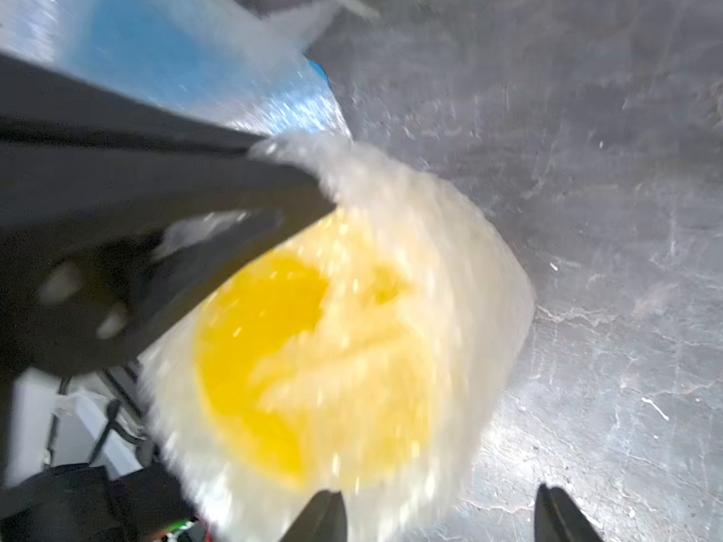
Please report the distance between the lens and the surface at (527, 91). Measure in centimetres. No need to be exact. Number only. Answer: 25
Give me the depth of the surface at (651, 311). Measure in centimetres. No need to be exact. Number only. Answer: 20
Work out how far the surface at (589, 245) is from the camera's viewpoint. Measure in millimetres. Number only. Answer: 225
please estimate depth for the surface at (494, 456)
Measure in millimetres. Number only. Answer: 262
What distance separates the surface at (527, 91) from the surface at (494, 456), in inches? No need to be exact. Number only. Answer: 9
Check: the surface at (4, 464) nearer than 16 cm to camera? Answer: Yes.
